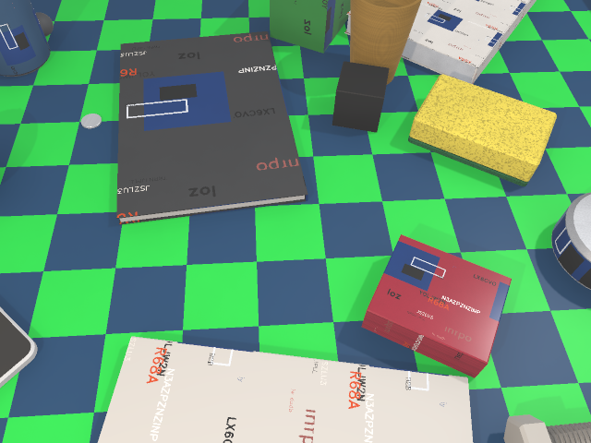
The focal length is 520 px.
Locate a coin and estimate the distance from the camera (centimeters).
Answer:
[90, 121], 50.5 centimeters

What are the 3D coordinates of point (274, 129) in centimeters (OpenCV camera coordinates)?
(-2.0, -8.7, 49.3)

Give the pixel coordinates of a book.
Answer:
(203, 129)

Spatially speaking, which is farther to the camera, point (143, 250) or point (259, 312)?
point (143, 250)

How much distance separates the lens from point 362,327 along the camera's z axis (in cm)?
38.8

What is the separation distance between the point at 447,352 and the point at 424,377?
24 millimetres

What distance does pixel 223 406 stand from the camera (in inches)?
13.48

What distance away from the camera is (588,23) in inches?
24.58

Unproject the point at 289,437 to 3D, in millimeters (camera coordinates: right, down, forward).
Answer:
(-4, 138, 332)

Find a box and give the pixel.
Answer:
(439, 305)

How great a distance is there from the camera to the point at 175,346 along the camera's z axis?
0.365 m

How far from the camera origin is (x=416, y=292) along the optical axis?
0.375 meters

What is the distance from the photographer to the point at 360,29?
0.495m

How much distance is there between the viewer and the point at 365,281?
41.2cm

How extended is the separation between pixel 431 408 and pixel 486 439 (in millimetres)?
41

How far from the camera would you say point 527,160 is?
45.1 cm

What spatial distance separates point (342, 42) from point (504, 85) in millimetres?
182

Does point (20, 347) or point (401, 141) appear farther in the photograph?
point (401, 141)

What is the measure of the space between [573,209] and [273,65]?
1.040ft
